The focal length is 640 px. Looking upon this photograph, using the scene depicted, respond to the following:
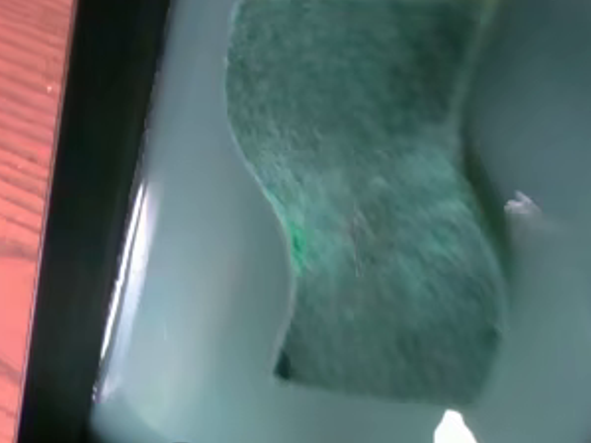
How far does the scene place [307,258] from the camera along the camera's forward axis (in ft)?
0.611

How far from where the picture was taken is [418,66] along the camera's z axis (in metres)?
0.160

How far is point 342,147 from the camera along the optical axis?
0.171 m

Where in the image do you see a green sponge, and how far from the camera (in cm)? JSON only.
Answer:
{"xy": [374, 192], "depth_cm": 17.2}

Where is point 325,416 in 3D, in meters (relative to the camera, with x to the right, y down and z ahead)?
(0.011, 0.070, 0.226)

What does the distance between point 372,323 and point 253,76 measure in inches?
2.96

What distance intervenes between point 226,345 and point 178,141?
73mm

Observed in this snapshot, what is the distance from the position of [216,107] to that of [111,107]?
3.1 cm

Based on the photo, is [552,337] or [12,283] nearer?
[552,337]

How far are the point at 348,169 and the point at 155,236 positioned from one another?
83 mm

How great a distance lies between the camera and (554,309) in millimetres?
189

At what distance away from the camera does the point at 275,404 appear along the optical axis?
0.758ft

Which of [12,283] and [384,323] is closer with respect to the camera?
[384,323]

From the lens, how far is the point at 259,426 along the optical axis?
235 millimetres

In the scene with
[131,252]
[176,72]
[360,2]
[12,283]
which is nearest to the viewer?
[360,2]

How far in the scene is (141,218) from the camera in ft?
0.737

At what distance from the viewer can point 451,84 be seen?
0.160 metres

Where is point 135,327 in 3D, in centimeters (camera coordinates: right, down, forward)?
(-5.8, 3.9, 23.8)
